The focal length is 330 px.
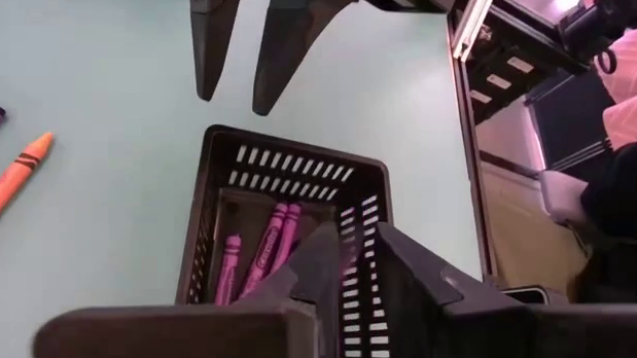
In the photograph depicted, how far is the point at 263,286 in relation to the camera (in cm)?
6.6

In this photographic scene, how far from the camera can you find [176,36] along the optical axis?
0.26 meters

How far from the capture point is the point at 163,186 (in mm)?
205

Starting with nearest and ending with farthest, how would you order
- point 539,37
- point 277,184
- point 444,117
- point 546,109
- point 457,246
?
point 277,184
point 457,246
point 444,117
point 539,37
point 546,109

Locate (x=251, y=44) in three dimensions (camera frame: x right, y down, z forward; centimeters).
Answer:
(-5.7, -11.5, 28.5)

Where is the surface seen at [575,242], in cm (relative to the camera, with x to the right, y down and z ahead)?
(47.2, 11.6, 59.5)

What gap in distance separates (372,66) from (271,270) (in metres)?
0.23

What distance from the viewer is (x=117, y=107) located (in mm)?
215

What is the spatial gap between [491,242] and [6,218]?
13.43 inches

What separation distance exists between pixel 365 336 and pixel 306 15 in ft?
0.56

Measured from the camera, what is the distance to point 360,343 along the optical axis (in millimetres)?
193

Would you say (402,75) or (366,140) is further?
(402,75)

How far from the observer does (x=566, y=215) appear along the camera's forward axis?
24.51 inches

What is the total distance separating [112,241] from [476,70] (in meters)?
0.56

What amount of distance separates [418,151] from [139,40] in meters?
0.25

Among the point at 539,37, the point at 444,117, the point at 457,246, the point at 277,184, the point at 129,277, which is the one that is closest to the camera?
the point at 129,277

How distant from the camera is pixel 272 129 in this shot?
259 millimetres

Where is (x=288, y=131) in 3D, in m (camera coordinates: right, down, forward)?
(-0.023, -0.038, 0.264)

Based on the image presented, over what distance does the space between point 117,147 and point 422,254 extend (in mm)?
197

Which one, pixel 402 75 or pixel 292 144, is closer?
pixel 292 144

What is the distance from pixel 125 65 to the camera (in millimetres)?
229

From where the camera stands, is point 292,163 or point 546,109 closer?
point 292,163

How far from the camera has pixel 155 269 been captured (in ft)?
0.60
